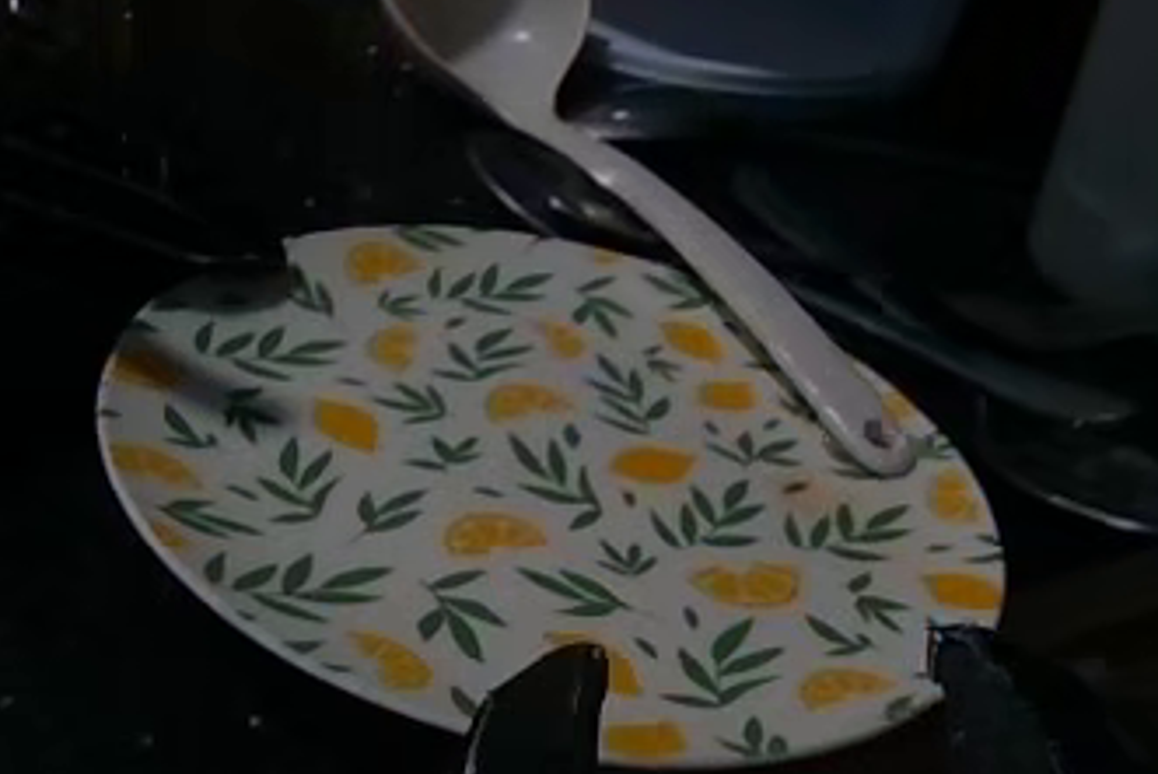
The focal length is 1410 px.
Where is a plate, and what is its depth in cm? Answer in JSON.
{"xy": [435, 453], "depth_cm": 32.7}
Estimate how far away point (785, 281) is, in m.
0.412
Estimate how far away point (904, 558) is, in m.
0.320
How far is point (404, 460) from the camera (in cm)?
32.2
